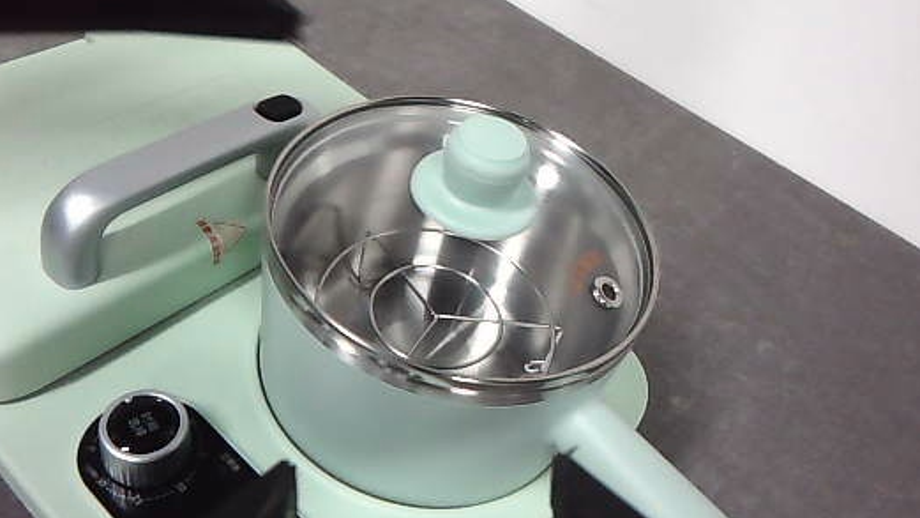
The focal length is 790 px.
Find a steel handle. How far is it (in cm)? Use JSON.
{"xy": [80, 213], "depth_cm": 31.0}
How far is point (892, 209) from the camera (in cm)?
60.7
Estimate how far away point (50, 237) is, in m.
0.315
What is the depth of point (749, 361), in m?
0.494
